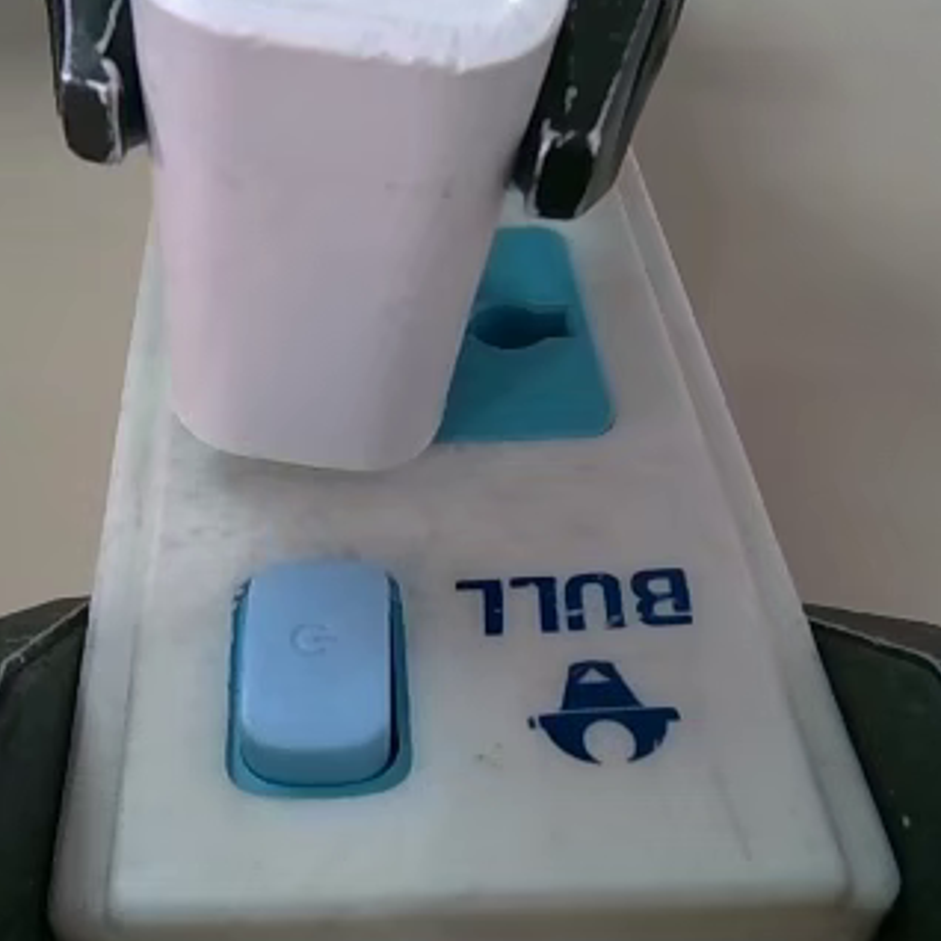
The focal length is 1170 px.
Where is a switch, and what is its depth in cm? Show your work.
Pixel: (318, 646)
Endpoints: (235, 676), (398, 676)
Span in pixels = 398 - 235 = 163 px
Real span ≈ 1.1 cm
Depth = focal length × real span / span in pixels = 1170 × 1.1 / 163 = 7.9 cm
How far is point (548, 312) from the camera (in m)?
0.112
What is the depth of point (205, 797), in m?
0.079
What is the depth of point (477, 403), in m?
0.104
